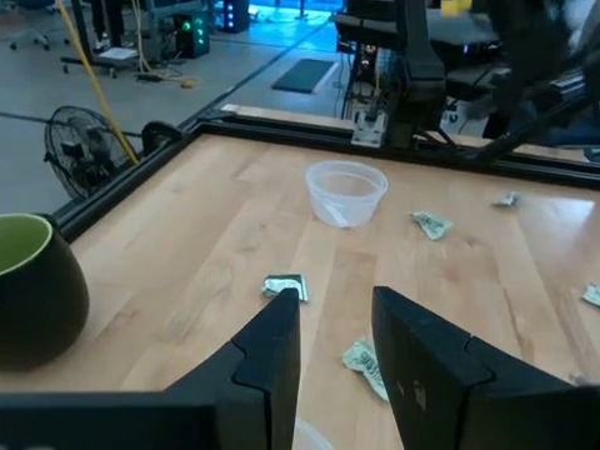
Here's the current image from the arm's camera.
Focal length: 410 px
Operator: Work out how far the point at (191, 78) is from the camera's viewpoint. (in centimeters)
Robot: 419.9 centimeters.
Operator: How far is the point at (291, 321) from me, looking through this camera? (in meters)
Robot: 0.083 meters.
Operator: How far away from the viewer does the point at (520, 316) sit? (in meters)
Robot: 0.412 meters.
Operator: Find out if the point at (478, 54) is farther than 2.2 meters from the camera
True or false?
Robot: False.
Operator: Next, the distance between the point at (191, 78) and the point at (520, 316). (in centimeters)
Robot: 433.4 centimeters.
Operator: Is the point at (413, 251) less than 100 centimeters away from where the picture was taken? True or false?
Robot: True.
